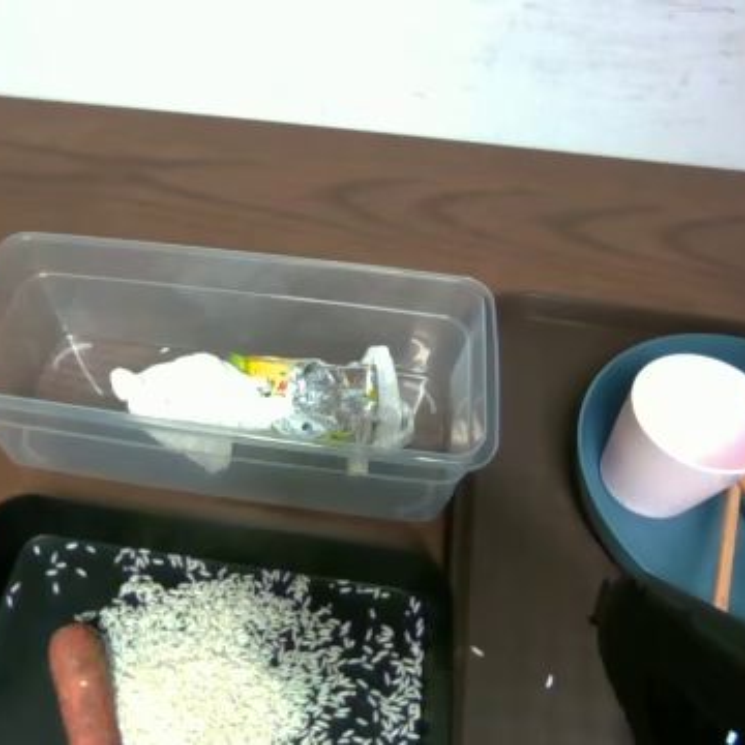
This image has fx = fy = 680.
Moving forward 4 in along where it's aimed, does the hand stay short of the pale wooden chopstick seen at (729, 565)?
(A) No
(B) Yes
(B)
Fingertips to the pink cup seen at (696, 433), what's the distance?
(A) 22.4 in
(B) 15.1 in
(B)
gripper has to go right for the pale wooden chopstick seen at (729, 565)?
(A) Yes
(B) No
(A)
